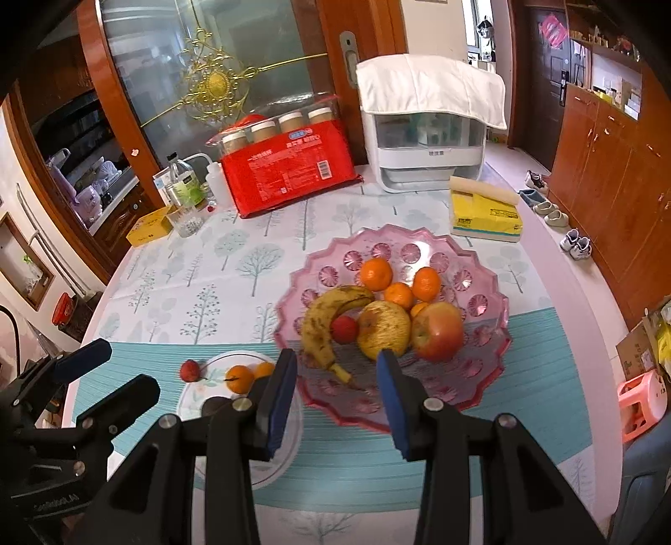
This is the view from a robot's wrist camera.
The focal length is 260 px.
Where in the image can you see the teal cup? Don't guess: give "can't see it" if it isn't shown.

can't see it

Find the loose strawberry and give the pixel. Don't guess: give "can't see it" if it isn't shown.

(x=190, y=370)

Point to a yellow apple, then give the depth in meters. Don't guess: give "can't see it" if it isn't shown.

(x=386, y=329), 0.273 m

